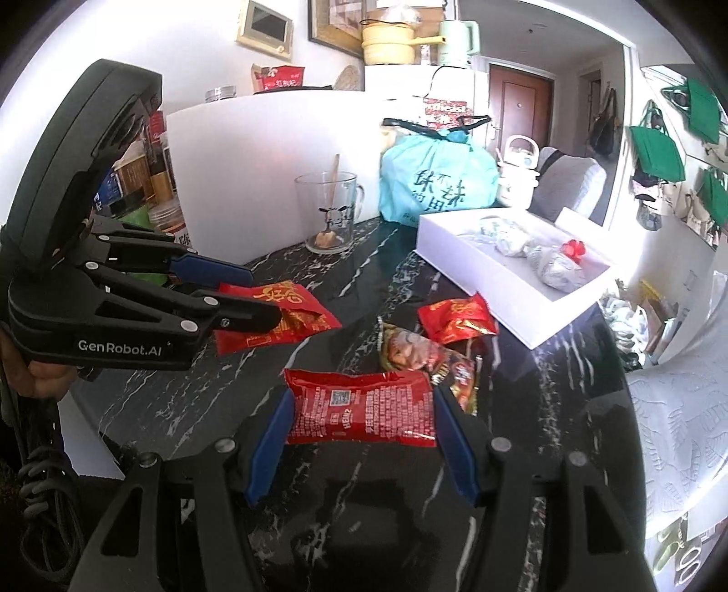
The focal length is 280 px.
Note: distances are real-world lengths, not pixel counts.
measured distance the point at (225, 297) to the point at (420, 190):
14.4 inches
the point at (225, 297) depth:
4.9 inches
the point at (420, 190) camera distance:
15.7 inches
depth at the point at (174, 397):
8.3 inches
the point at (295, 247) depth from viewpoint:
16.8 inches
